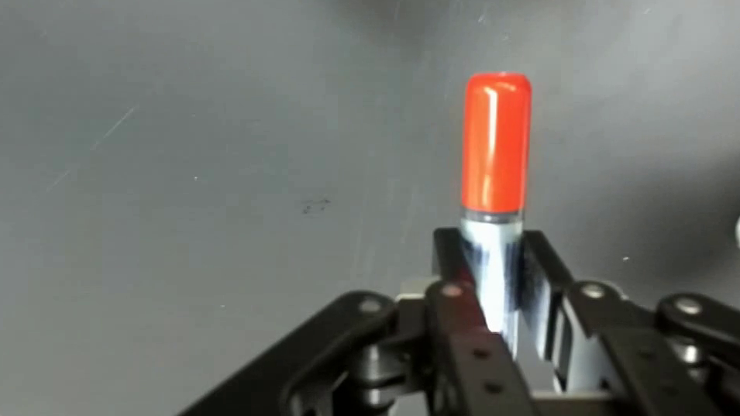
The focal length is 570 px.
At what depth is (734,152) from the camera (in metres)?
0.302

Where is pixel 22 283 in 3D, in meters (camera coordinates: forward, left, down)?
(0.443, 0.264, 0.057)

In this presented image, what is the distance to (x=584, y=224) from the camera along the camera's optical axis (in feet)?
1.120

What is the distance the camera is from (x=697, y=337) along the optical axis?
112 mm

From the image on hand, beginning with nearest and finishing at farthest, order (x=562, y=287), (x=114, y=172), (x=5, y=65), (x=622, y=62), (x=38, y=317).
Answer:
(x=562, y=287) < (x=622, y=62) < (x=5, y=65) < (x=114, y=172) < (x=38, y=317)

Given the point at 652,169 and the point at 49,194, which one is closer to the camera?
the point at 652,169

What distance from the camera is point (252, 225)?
377 millimetres

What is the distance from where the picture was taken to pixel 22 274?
437 millimetres

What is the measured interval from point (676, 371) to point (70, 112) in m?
0.352

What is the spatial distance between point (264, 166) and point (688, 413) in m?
0.295

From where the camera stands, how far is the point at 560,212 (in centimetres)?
33.8

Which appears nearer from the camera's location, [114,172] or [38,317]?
[114,172]

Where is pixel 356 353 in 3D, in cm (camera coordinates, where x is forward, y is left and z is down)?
(11.1, 0.3, 2.8)

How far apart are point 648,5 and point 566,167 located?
0.095m

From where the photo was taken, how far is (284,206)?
14.35 inches

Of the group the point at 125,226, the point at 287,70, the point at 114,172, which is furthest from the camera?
the point at 125,226

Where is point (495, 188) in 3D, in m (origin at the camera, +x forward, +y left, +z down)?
(0.153, -0.034, -0.005)

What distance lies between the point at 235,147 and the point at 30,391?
0.354 meters

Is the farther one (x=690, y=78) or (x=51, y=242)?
(x=51, y=242)

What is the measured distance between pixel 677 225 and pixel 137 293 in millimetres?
374

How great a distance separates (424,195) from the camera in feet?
1.131

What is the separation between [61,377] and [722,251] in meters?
0.526

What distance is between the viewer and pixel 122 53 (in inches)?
12.53
